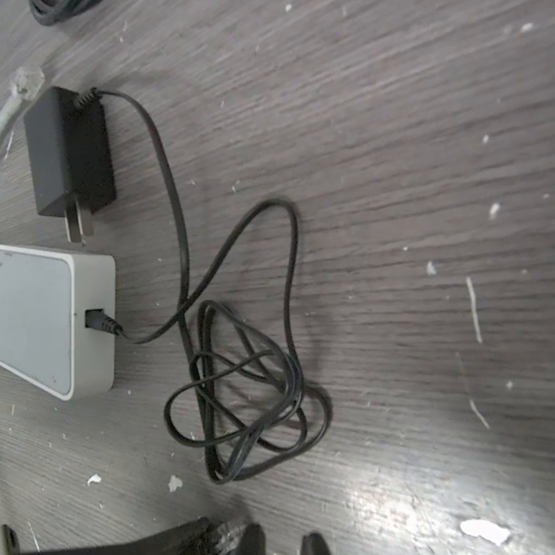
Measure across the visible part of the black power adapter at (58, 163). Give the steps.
Physical size ≈ 4.0 cm
Endpoints: (30, 168), (111, 156)
Apparent size = √((111 - 30)² + (168 - 156)²) = 82 px
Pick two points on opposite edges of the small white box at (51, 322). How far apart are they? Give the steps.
Physical size ≈ 7.1 cm
Endpoints: (50, 393), (53, 249)
Apparent size = √((53 - 50)² + (393 - 249)²) = 144 px
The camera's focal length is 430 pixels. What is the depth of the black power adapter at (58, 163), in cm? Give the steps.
Depth = focal length · physical size / apparent size = 430 · 4.0 / 82 = 21.0 cm
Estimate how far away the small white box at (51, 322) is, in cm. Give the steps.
Depth = focal length · physical size / apparent size = 430 · 7.1 / 144 = 21.2 cm
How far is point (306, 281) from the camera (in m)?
0.150
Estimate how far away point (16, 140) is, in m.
0.286
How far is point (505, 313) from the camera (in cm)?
11.3
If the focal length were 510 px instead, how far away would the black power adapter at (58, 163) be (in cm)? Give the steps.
Depth = focal length · physical size / apparent size = 510 · 4.0 / 82 = 24.9 cm
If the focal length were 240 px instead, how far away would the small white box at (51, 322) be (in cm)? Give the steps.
Depth = focal length · physical size / apparent size = 240 · 7.1 / 144 = 11.8 cm
